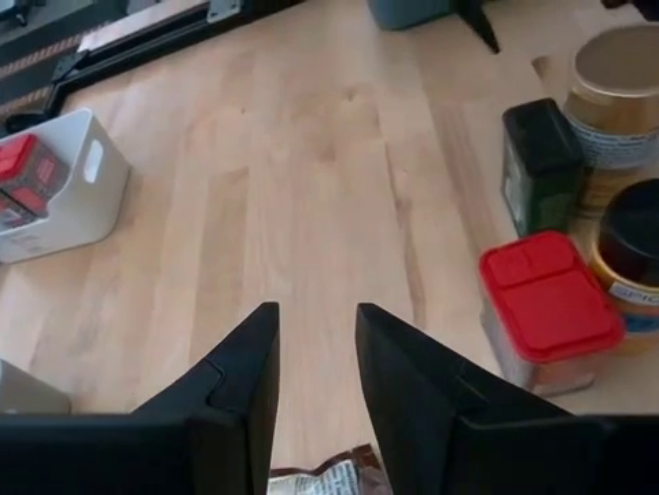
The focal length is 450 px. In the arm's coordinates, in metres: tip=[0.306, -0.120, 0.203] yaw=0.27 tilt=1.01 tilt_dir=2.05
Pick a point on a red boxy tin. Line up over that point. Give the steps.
Red boxy tin: at (552, 323)
Going straight down, the gripper lands at: (405, 474)
Offset right in the picture: about 0.086 m
Offset up in the picture: about 0.047 m
Picture right, in the arm's axes = (cos(yaw), sin(yaw)) = (cos(0.27), sin(0.27)) = (0.964, 0.267)
Picture up, in the arm's axes = (-sin(yaw), cos(yaw)) = (-0.267, 0.964)
Move = offset right * picture right + offset up * picture up = 0.086 * (0.964, 0.267) + 0.047 * (-0.267, 0.964) = (0.070, 0.068) m
Goal = tip + move = (0.306, -0.120) + (0.070, 0.068) = (0.376, -0.052) m
Distance to move = sqrt(0.070^2 + 0.068^2) = 0.098 m
Already lined up (within 0.02 m)? 0.098 >= 0.02, so no
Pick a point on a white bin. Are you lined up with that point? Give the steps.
White bin: at (80, 222)
Going straight down, the gripper lands at: (405, 474)
Offset right in the picture: about -0.293 m
Offset up in the picture: about 0.257 m
Picture right, in the arm's axes = (cos(yaw), sin(yaw)) = (cos(0.27), sin(0.27)) = (0.964, 0.267)
Picture up, in the arm's axes = (-sin(yaw), cos(yaw)) = (-0.267, 0.964)
Move = offset right * picture right + offset up * picture up = -0.293 * (0.964, 0.267) + 0.257 * (-0.267, 0.964) = (-0.351, 0.170) m
Goal = tip + move = (0.306, -0.120) + (-0.351, 0.170) = (-0.045, 0.050) m
Distance to move = sqrt((-0.351)^2 + 0.170^2) = 0.390 m
Lined up (within 0.02 m)? 0.390 >= 0.02, so no
